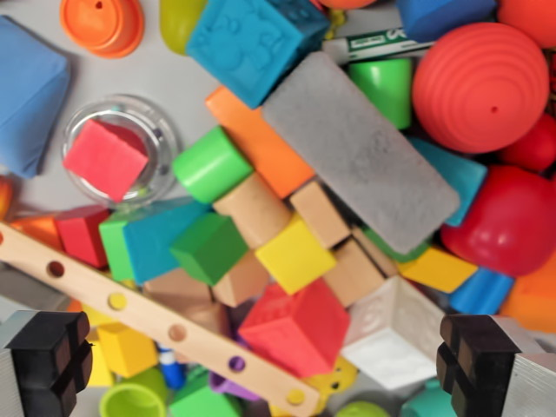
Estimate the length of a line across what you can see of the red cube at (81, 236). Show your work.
True span: about 4.1 cm
Edge pixels: (80, 260), (83, 207)
Span in the image = sqrt((83 - 80)^2 + (260 - 207)^2) = 53 px
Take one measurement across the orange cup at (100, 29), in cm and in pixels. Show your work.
True span: about 5.1 cm
Edge pixels: (63, 29), (143, 29)
Span in the image = 143 - 63 = 80 px
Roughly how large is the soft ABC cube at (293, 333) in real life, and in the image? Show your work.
True span: about 7.0 cm
Edge pixels: (277, 364), (322, 282)
Span in the image = sqrt((322 - 277)^2 + (364 - 282)^2) = 94 px
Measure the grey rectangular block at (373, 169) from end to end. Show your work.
True span: about 12.8 cm
Edge pixels: (287, 78), (432, 232)
Span in the image = sqrt((432 - 287)^2 + (232 - 78)^2) = 212 px
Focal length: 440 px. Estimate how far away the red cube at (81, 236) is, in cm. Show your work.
Distance from the camera = focal length * true span / span in the image = 440 * 4.1 / 53 = 34.0 cm
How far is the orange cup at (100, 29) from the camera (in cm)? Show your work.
Distance from the camera = focal length * true span / span in the image = 440 * 5.1 / 80 = 28.1 cm
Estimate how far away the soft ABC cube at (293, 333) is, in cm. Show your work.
Distance from the camera = focal length * true span / span in the image = 440 * 7.0 / 94 = 32.8 cm
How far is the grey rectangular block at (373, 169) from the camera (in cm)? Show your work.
Distance from the camera = focal length * true span / span in the image = 440 * 12.8 / 212 = 26.6 cm
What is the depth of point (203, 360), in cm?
32.8
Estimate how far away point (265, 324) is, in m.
0.32
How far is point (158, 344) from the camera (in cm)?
36.7
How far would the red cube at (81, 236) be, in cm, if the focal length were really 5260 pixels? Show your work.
Distance from the camera = focal length * true span / span in the image = 5260 * 4.1 / 53 = 406.9 cm
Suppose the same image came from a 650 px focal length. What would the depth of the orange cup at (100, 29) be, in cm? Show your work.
Distance from the camera = focal length * true span / span in the image = 650 * 5.1 / 80 = 41.4 cm
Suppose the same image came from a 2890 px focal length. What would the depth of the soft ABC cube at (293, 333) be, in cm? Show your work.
Distance from the camera = focal length * true span / span in the image = 2890 * 7.0 / 94 = 215.2 cm
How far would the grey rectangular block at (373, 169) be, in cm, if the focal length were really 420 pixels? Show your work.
Distance from the camera = focal length * true span / span in the image = 420 * 12.8 / 212 = 25.4 cm
